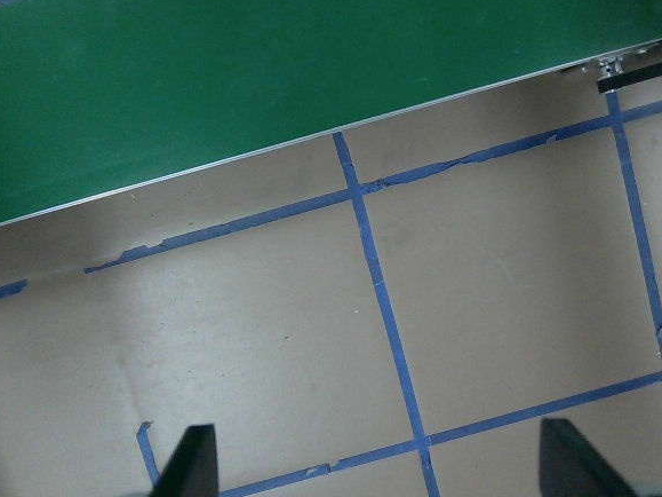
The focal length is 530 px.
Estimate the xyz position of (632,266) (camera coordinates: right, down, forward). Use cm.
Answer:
(27.7, 1.6, 48.2)

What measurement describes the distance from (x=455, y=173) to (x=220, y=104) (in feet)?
0.70

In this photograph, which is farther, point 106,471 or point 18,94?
point 106,471

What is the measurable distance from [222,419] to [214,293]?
4.71 inches

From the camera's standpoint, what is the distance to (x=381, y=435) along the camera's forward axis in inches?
19.71

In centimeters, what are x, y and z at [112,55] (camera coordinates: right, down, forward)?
(-16.2, -14.3, 39.2)

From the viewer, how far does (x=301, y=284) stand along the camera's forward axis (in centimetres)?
48.2

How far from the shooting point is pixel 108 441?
50.0 cm

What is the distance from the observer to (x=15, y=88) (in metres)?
0.40

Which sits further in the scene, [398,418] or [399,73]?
[398,418]

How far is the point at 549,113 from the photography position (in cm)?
46.4

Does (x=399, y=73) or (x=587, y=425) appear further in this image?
(x=587, y=425)

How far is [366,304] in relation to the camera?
485mm

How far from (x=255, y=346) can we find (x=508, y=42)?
0.33 meters

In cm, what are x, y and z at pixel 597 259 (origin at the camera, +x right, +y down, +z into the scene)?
(24.4, 1.0, 48.1)

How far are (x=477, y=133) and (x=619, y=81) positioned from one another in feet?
0.38

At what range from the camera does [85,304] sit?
48.3 centimetres

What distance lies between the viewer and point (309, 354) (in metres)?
0.49

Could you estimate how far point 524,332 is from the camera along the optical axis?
489mm

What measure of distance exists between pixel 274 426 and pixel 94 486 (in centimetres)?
18.1

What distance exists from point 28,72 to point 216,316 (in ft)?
0.81
